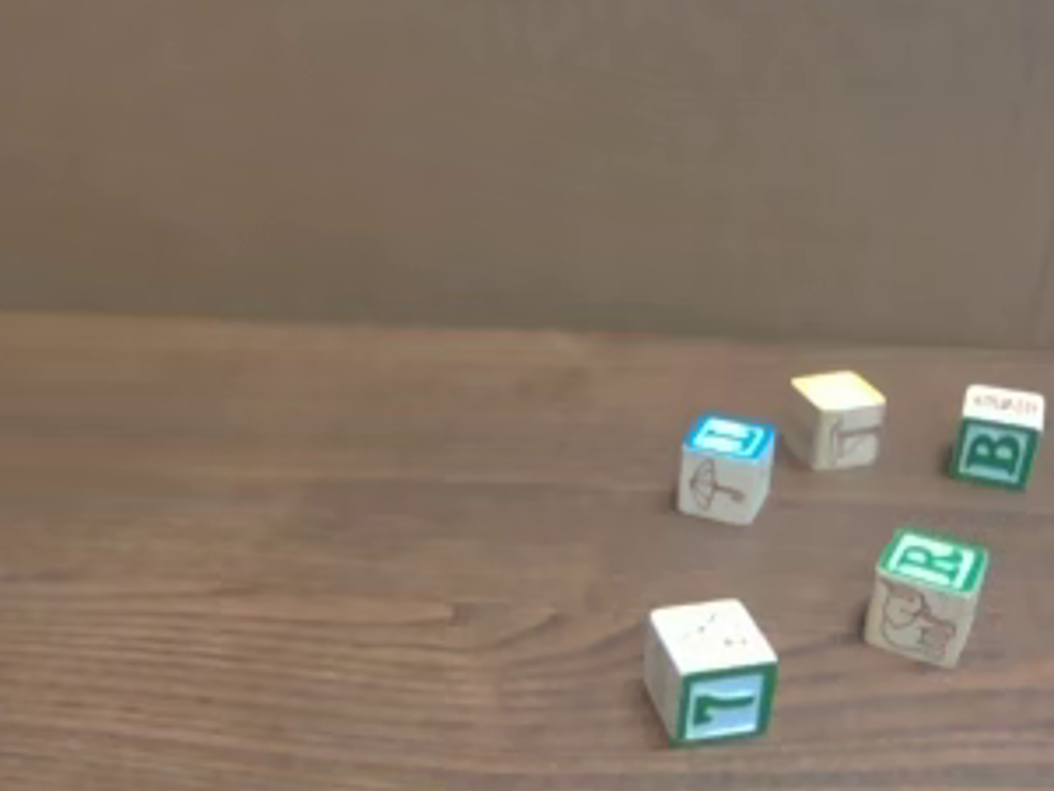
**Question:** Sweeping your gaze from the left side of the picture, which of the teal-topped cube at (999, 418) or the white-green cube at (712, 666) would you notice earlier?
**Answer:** the white-green cube

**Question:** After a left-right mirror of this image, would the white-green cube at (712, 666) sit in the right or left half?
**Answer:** left

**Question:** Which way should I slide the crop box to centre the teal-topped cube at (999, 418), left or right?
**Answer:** right

